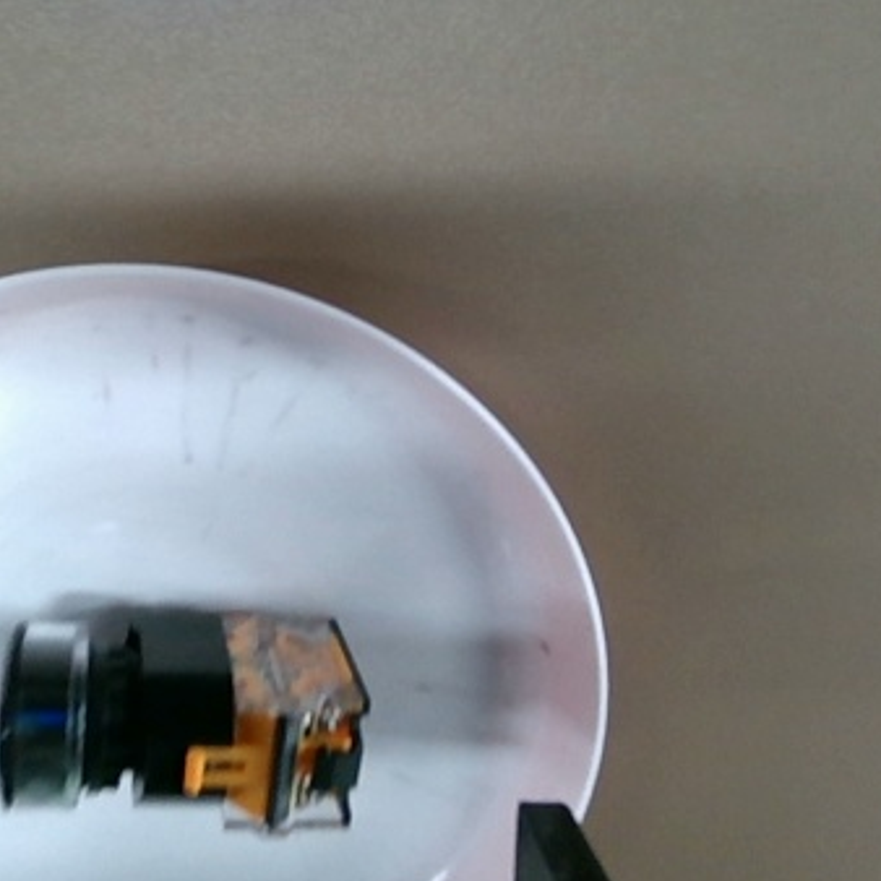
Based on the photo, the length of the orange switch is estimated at 6.6 cm.
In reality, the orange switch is 3.7 cm wide.
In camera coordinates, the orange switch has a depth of 18.4 cm.
